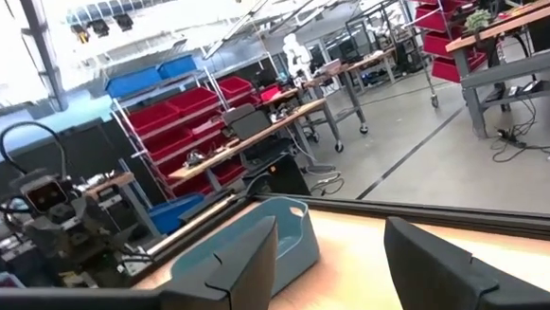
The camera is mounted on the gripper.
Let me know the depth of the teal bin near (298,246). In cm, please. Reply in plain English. Estimated at 41.0 centimetres.
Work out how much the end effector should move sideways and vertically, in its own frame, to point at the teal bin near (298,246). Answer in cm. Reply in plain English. Go 1.5 centimetres left and 18.0 centimetres down.
